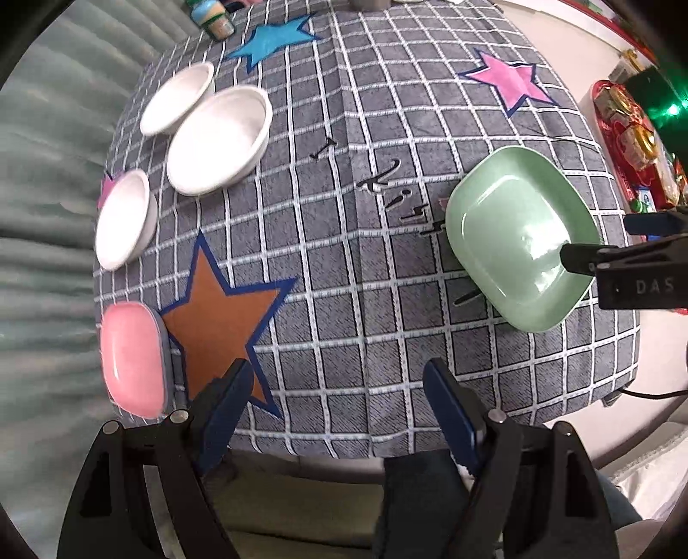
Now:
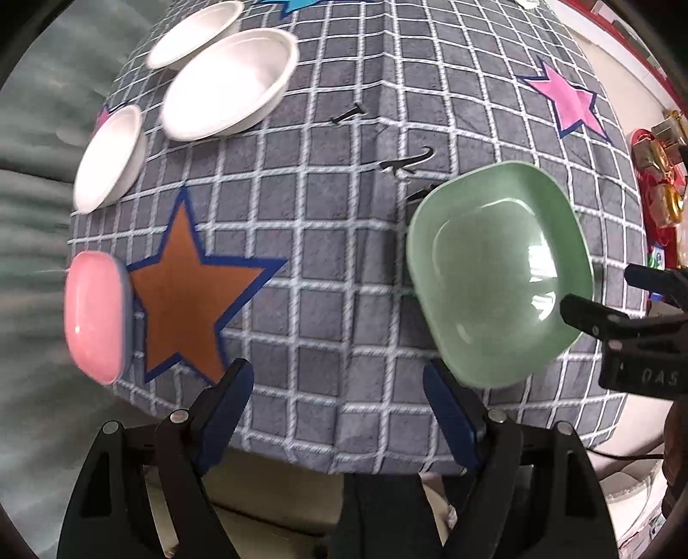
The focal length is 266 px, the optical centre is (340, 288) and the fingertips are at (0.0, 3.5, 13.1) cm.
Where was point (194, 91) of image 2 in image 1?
[192, 151]
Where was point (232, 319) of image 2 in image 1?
[261, 337]
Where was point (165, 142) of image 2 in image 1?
[174, 198]
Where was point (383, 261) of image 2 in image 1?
[376, 261]
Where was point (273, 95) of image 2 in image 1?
[260, 145]
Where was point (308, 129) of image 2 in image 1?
[294, 167]
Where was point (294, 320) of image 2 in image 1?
[313, 326]
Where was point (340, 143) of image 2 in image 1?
[322, 174]
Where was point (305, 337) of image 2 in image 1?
[324, 339]
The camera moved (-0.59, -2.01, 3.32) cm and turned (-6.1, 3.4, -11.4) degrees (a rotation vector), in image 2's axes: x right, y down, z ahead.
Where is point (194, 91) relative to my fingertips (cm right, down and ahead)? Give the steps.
Same point in image 1: (192, 151)
Lens distortion: too large to triangulate
Estimated depth ≈ 17.0 cm
Right of the camera ≈ -13.9 cm
Down from the camera ≈ -18.7 cm
From the fingertips = (right, down, depth) - fingertips = (-13.9, -18.7, 17.0) - (0.0, 3.5, 13.1) = (-13.9, -22.2, 3.9) cm
Between the fingers? no
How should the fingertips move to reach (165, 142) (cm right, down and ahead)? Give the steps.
Same point in image 1: (174, 198)
Lens distortion: too large to triangulate
Estimated depth ≈ 19.1 cm
Right of the camera ≈ -17.4 cm
Down from the camera ≈ -14.6 cm
From the fingertips = (right, down, depth) - fingertips = (-17.4, -14.6, 19.1) - (0.0, 3.5, 13.1) = (-17.4, -18.1, 6.0) cm
Between the fingers? no
